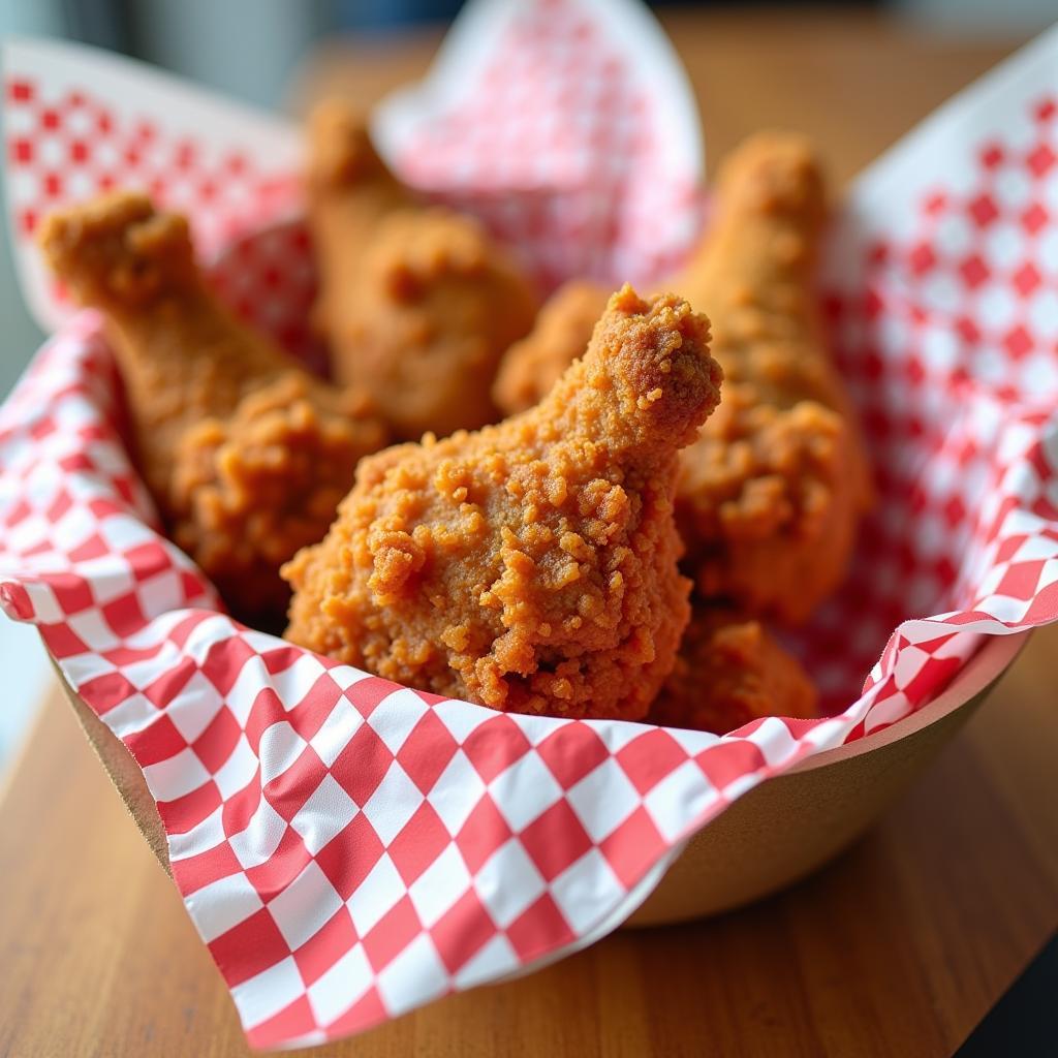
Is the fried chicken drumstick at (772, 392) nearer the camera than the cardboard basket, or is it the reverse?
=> The cardboard basket
